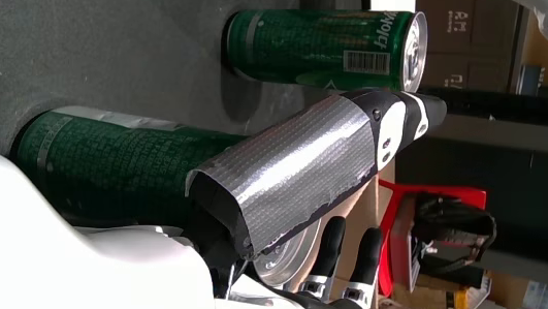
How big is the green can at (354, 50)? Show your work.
True size ~ 13.1 cm
Opposite edges: (227, 48), (425, 52)
Apparent size = sqrt((425 - 227)**2 + (52 - 48)**2) = 198 px
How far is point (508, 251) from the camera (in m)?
3.064
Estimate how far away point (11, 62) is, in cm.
16.7
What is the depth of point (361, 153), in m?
0.136
